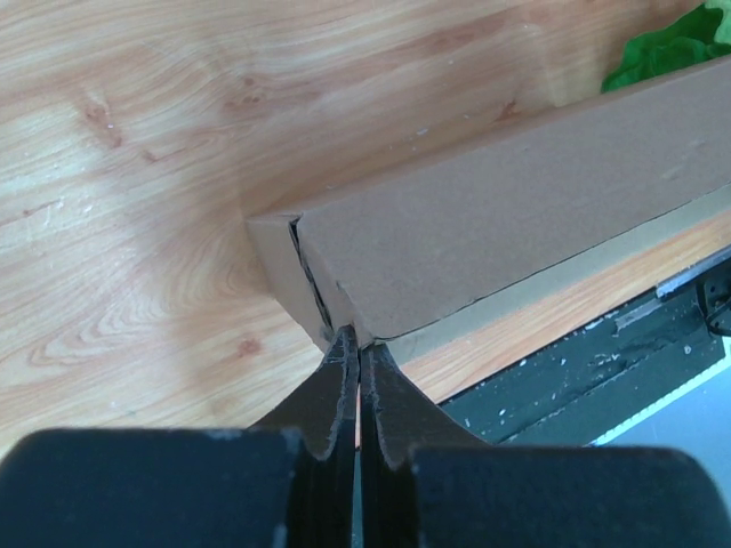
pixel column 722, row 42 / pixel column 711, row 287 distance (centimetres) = 25
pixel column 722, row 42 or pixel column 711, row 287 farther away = pixel column 711, row 287
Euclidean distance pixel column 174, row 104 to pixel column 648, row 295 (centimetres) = 44
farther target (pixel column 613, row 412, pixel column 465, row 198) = pixel column 613, row 412
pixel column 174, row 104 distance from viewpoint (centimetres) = 30
